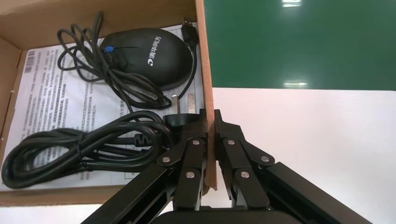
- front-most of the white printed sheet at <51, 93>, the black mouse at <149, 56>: The black mouse
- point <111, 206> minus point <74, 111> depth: -14.9 cm
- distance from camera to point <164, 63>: 19.4 cm
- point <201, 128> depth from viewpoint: 13.2 cm
